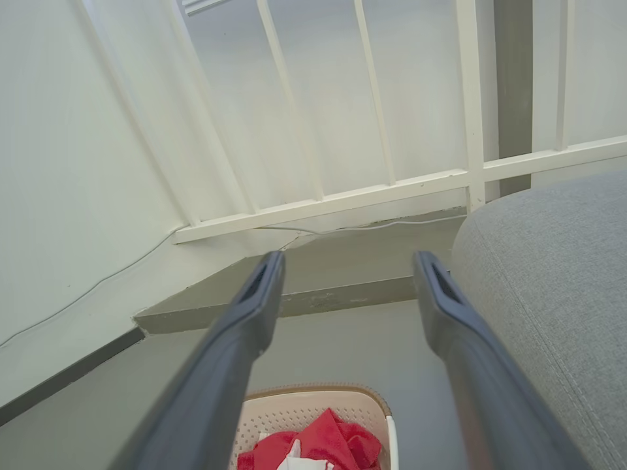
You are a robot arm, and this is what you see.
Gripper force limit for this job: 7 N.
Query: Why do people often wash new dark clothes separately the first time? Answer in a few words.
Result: The dye may run
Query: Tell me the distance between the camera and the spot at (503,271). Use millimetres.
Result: 333
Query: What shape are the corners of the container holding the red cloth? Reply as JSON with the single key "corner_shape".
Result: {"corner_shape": "rounded"}
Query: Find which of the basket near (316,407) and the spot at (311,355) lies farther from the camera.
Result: spot at (311,355)
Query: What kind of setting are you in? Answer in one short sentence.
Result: You are indoors, in a room with pale walls and a plain grey floor.
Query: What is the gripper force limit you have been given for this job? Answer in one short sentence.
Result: The gripper force limit is 7 N.
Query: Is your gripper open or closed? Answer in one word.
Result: Open
